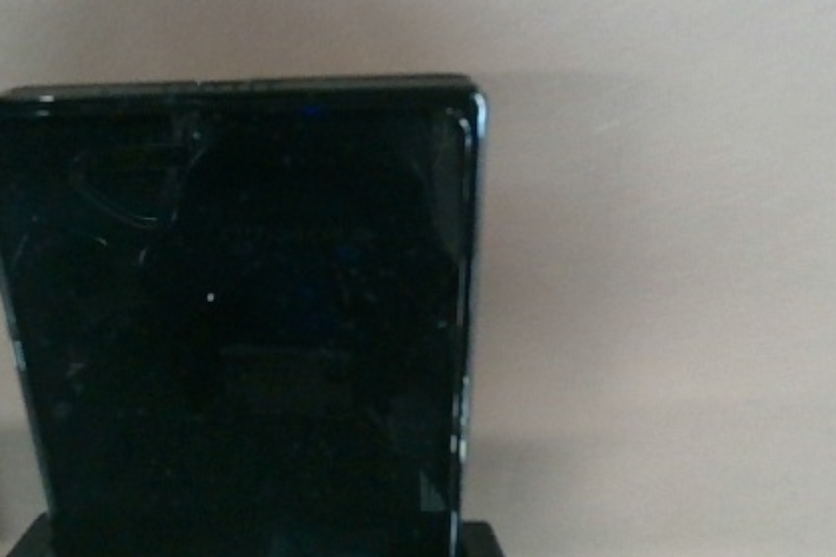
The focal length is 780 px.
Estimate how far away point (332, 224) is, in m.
0.107
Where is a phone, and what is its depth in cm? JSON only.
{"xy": [234, 262], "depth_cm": 11.0}
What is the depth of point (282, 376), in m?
0.117
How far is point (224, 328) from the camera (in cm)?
11.4
